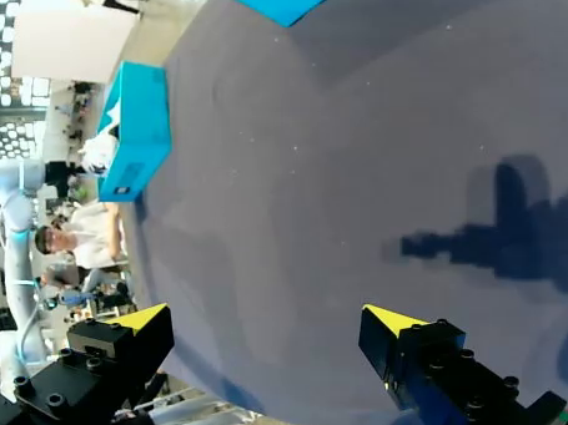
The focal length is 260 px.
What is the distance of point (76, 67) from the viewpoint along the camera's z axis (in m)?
4.076

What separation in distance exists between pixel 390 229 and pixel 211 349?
0.482m

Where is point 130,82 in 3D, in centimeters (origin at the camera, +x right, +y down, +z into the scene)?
(-40.5, -35.2, 55.3)

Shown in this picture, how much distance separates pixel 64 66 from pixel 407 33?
7.102 m

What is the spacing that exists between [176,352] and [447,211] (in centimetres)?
79.6

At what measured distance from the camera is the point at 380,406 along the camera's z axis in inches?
10.51

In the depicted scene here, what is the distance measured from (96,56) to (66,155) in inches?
132.56

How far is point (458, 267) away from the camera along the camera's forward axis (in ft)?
0.719

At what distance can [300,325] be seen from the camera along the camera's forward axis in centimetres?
35.8

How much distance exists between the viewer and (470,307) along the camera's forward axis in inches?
8.19

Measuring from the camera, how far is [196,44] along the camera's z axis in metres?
0.526

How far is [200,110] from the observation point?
1.669 feet

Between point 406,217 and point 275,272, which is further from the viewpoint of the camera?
point 275,272

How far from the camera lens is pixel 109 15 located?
329.4 cm

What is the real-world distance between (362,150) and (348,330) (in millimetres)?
223

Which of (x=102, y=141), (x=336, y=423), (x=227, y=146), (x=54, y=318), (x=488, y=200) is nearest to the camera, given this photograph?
(x=488, y=200)

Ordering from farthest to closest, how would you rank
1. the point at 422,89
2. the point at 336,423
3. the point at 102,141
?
the point at 102,141 > the point at 336,423 > the point at 422,89

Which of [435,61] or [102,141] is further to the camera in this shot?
[102,141]

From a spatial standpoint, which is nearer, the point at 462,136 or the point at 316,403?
the point at 462,136

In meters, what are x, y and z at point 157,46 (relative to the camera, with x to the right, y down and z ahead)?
(-1.713, -2.332, 2.812)

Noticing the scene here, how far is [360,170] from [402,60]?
143 millimetres

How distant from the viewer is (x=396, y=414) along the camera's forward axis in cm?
24.9

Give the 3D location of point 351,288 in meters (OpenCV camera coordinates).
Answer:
(0.083, 0.092, 0.303)
